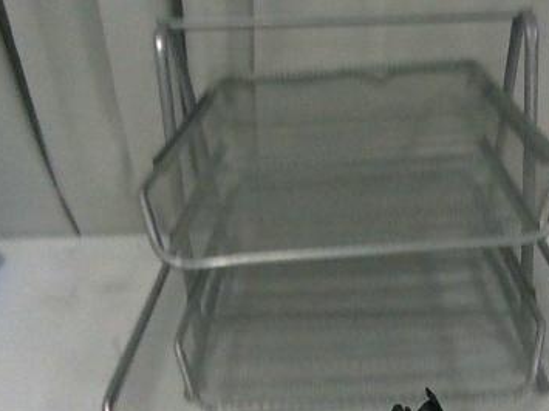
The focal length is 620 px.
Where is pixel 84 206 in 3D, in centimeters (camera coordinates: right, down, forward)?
(-22.1, 0.3, 75.0)

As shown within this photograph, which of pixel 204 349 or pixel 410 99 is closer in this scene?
pixel 204 349

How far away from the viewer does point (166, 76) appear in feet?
1.880

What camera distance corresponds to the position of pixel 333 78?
65.6 centimetres

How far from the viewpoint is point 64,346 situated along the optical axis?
1.916ft

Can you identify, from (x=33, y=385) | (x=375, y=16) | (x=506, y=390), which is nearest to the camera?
(x=506, y=390)

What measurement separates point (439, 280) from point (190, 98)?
1.039 feet

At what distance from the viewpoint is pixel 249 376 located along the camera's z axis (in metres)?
0.508

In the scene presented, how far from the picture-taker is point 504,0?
0.603m

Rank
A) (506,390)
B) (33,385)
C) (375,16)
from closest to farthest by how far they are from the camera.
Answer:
(506,390) < (33,385) < (375,16)

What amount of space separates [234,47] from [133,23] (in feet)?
0.320

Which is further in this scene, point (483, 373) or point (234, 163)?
point (234, 163)

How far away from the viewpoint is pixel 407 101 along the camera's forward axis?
663 millimetres

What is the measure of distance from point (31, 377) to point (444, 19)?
1.663 ft

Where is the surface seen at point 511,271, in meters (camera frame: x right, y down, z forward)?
(0.180, 0.050, 0.453)

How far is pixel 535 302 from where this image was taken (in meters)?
0.405

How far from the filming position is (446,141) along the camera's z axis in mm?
679

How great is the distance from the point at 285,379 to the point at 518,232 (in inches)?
9.28

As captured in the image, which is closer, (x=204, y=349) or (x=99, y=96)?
(x=204, y=349)

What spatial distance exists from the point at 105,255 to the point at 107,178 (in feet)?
0.295

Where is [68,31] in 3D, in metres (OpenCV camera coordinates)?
(-0.201, -0.169, 0.652)

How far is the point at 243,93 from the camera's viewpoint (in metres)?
0.668

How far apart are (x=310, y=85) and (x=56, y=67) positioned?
0.848 ft
